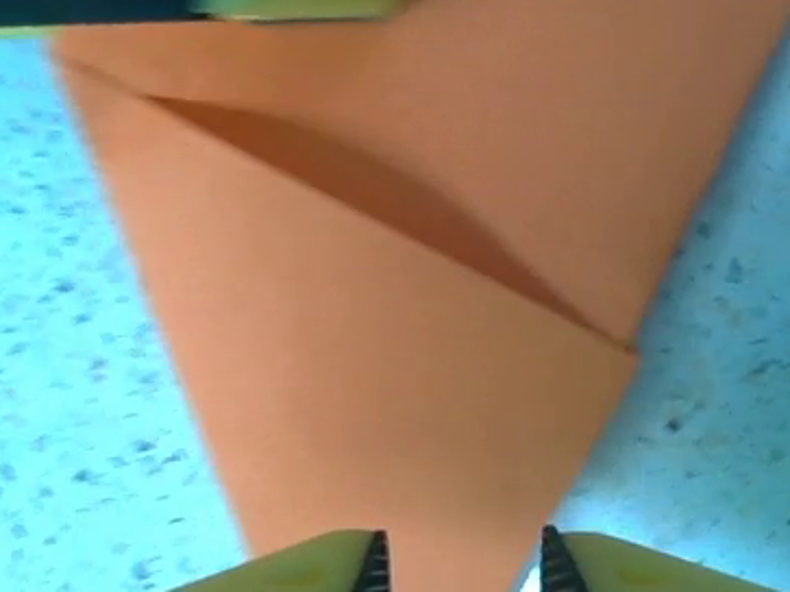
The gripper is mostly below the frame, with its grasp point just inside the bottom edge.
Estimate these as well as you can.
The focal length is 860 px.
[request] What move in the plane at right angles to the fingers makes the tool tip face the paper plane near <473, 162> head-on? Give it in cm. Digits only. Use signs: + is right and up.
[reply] [0.1, 2.5]
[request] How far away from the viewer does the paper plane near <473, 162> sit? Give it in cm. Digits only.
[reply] 13.7
